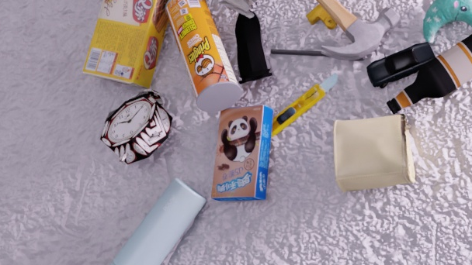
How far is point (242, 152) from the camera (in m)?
1.137
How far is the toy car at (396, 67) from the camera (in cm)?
115.2
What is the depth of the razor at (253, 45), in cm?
122.2
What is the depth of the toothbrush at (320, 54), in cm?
120.8
